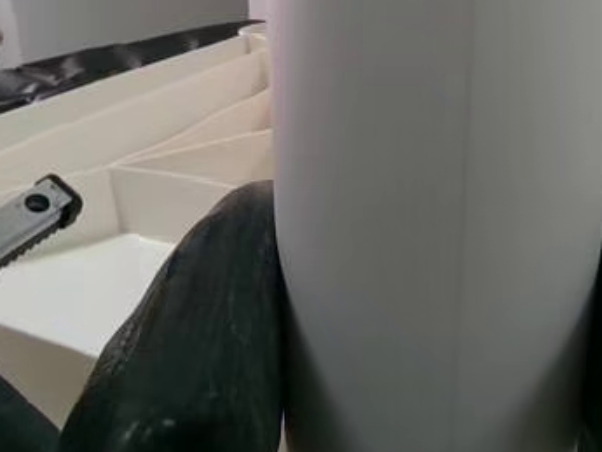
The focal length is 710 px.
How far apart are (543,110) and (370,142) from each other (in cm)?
1.5

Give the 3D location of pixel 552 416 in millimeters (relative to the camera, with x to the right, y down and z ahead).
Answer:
(25, 19, 71)

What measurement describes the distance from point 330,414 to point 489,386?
1.7 centimetres

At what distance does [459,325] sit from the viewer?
2.55 inches

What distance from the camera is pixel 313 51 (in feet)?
0.203

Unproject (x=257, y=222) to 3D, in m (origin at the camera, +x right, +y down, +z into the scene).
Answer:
(-0.004, 0.000, 0.074)

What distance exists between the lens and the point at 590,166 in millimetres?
63

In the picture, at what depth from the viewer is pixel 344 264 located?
66 mm

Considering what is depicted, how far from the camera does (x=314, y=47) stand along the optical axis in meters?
0.062

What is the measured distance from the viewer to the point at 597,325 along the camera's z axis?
69mm

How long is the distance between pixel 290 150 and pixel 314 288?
1.4cm

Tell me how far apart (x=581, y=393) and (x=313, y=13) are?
1.88 inches

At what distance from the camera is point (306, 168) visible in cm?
6.6

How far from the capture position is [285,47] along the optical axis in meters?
0.065

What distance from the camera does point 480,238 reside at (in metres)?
0.062

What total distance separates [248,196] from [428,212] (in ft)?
0.078

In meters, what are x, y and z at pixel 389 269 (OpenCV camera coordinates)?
(0.008, 0.004, 0.064)

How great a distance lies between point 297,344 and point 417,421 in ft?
0.047
